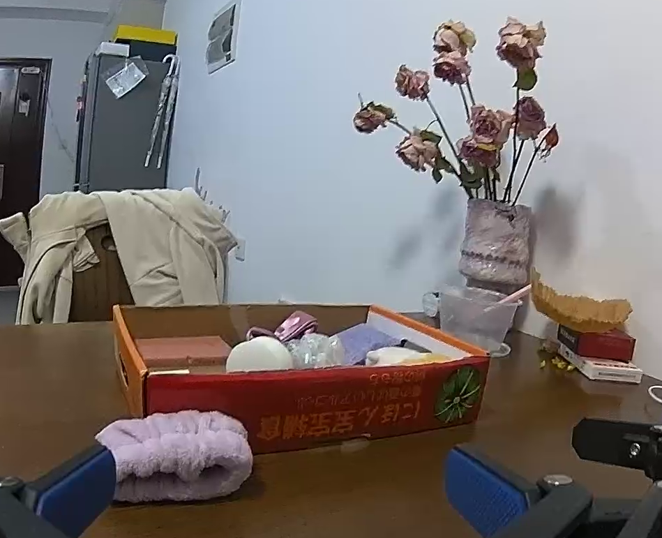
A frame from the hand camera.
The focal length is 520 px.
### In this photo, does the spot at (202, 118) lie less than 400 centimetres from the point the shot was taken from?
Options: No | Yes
Yes

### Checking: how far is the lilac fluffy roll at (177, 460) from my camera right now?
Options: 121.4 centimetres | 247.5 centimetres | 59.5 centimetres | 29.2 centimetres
29.2 centimetres

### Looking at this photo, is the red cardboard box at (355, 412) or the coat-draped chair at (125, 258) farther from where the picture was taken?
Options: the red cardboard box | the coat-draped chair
the coat-draped chair

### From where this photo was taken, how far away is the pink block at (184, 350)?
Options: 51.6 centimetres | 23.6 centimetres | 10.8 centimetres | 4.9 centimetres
51.6 centimetres

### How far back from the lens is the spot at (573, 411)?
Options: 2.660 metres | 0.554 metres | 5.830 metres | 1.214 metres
0.554 metres

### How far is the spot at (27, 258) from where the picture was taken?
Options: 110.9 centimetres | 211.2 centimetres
110.9 centimetres

